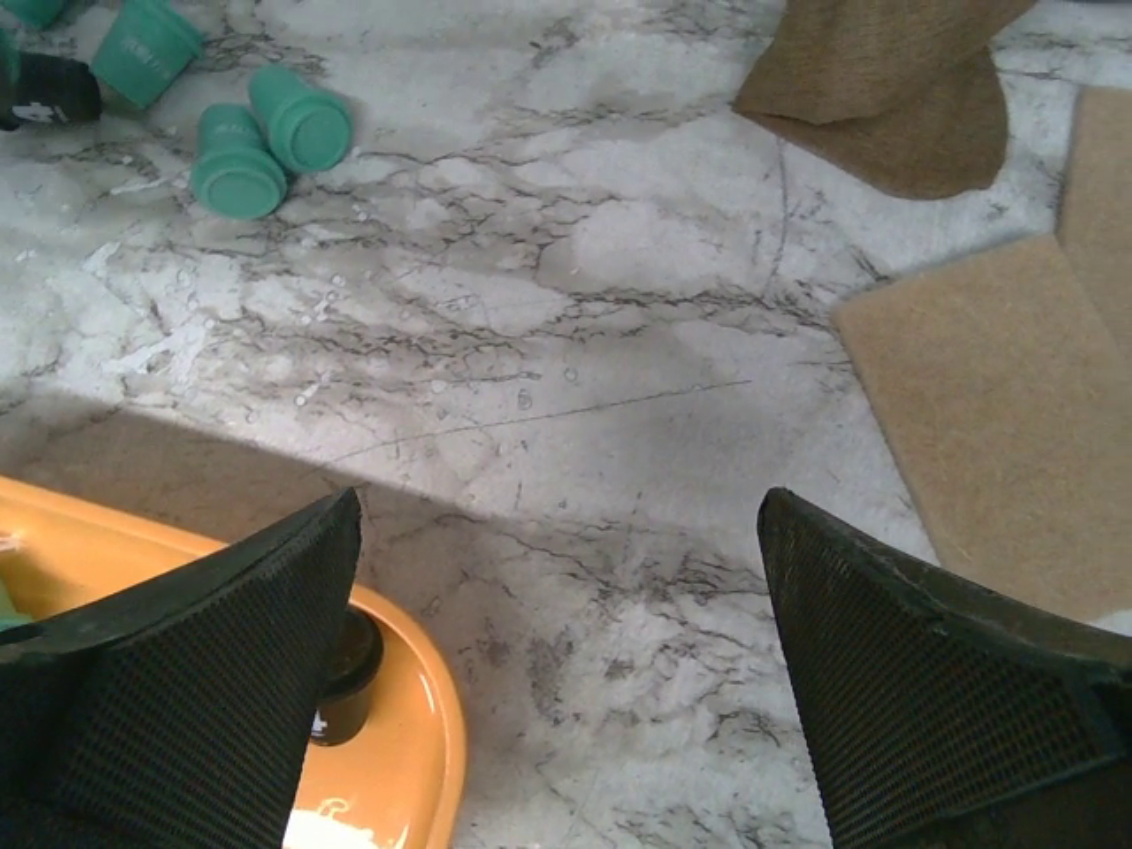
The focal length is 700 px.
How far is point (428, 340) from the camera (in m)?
0.293
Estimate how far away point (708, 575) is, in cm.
27.1
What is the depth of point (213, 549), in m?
0.205
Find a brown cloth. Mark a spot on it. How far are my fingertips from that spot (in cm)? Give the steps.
Where the fingertips would meet: pixel (543, 512), depth ≈ 14.9 cm
Brown cloth: pixel (881, 87), depth ≈ 24.7 cm
Ahead = object depth - fingertip depth = 24.7 - 14.9 = 9.8 cm
Right of the fingertips ≈ 11.8 cm
Down from the fingertips ≈ -14.0 cm
Straight-line distance = √(ahead² + right² + down²) = √(9.8² + 11.8² + (-14.0)²) = 20.8 cm
